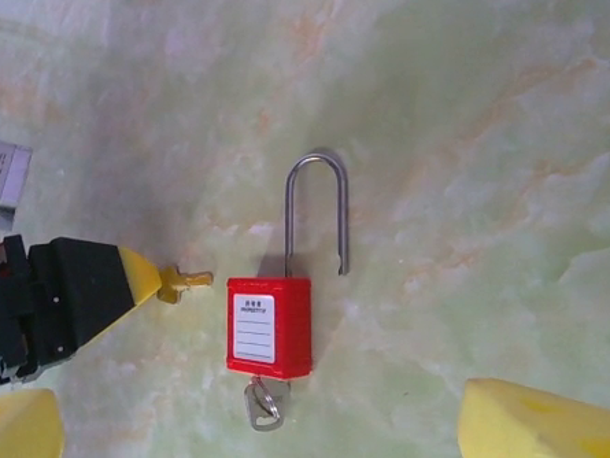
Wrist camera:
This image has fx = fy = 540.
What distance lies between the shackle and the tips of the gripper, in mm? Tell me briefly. Close to 177 mm.
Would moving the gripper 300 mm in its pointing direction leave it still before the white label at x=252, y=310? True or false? false
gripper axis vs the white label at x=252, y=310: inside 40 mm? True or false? false
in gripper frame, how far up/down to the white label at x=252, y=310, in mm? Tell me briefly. Move the gripper 81 mm down.
